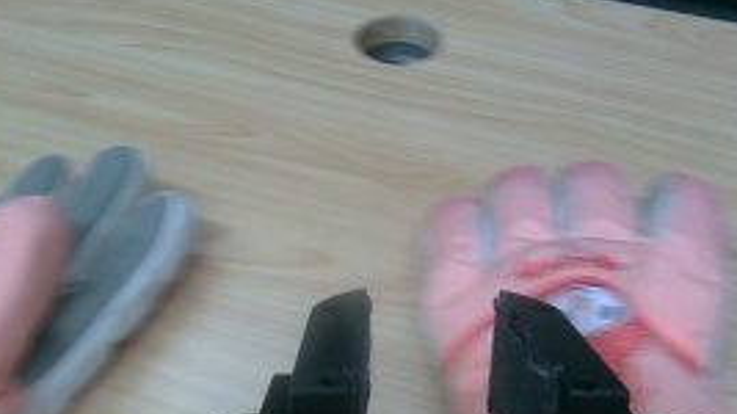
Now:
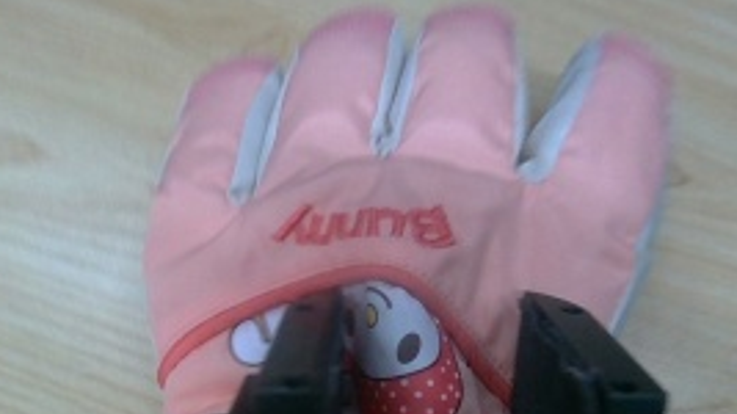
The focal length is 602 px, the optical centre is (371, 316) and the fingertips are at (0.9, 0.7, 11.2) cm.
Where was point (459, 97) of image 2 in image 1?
[597, 207]
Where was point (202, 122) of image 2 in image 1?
[447, 231]
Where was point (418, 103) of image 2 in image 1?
[573, 212]
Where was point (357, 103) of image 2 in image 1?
[538, 214]
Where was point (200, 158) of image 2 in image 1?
[453, 248]
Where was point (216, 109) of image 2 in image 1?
[450, 224]
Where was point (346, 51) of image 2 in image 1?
[520, 189]
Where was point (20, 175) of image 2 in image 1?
[319, 272]
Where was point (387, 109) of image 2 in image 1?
[555, 216]
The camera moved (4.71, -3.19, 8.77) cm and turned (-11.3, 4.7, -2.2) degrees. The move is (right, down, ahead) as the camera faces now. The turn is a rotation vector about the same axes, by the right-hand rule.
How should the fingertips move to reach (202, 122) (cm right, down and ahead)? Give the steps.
In image 1: (447, 231)
Lens distortion: small
With the camera's turn undone = (447, 231) rotated by (11.3, -4.7, 2.2) degrees = (405, 108)
Shift in x = 405 - 202 = 203 px
Pixels from centre = 405 - 371 = 34 px
Depth = (focal length * move right - pixels from centre * move ahead) / shift = (602 * 4.71 - 34 * 8.77) / 203 = (2835.42 - 298.18) / 203 = 2537.24 / 203 = 12.5 cm
Right of the camera = (x - centre x) * depth / focal length = (202 - 371) * 12.5 / 602 = -3.5 cm
Down from the camera = (y - centre y) * depth / focal length = (122 - 316) * 12.5 / 602 = -4.0 cm
Offset = (right, down, depth) - fingertips = (-3.5, -4.0, 12.5) - (0.9, 0.7, 11.2) = (-4.4, -4.7, 1.3) cm
Between the fingers? no
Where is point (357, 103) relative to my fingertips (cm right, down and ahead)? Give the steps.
In image 1: (538, 214)
Lens distortion: small
With the camera's turn undone = (538, 214) rotated by (11.3, -4.7, 2.2) degrees = (499, 95)
Shift in x = 499 - 357 = 142 px
Pixels from centre = 499 - 371 = 128 px
Depth = (focal length * move right - pixels from centre * move ahead) / shift = (602 * 4.71 - 128 * 8.77) / 142 = (2835.42 - 1122.56) / 142 = 1712.86 / 142 = 12.1 cm
Right of the camera = (x - centre x) * depth / focal length = (357 - 371) * 12.1 / 602 = -0.3 cm
Down from the camera = (y - centre y) * depth / focal length = (103 - 316) * 12.1 / 602 = -4.3 cm
Offset = (right, down, depth) - fingertips = (-0.3, -4.3, 12.1) - (0.9, 0.7, 11.2) = (-1.2, -5.0, 0.9) cm
Between the fingers? no
